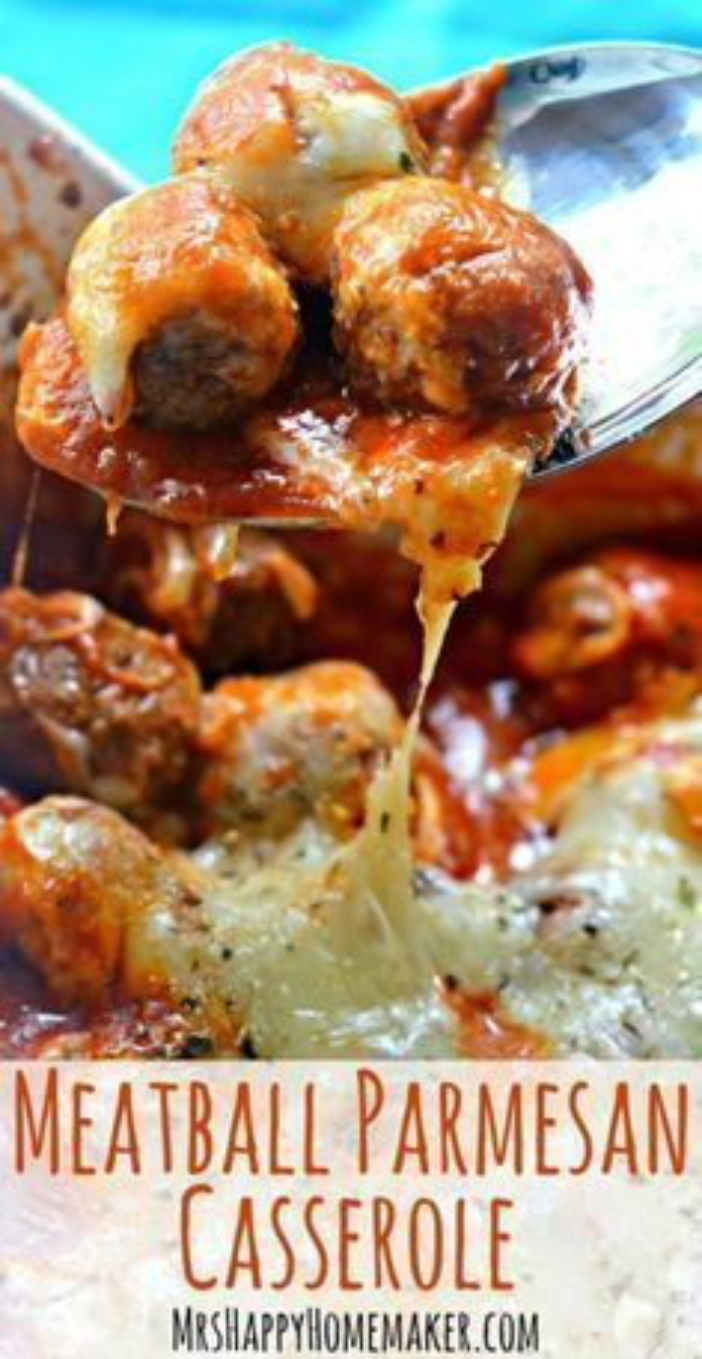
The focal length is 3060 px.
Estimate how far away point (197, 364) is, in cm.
32.9
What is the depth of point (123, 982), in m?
0.368
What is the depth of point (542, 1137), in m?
0.360
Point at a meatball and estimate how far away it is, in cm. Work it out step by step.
Pixel: (456, 301)
Edges: (337, 236), (575, 364)
Size in the image = sqrt((575 - 337)^2 + (364 - 236)^2) = 270 px
True size ≈ 2.9 cm
Depth = focal length * true size / size in the image = 3060 * 2.9 / 270 = 32.9 cm
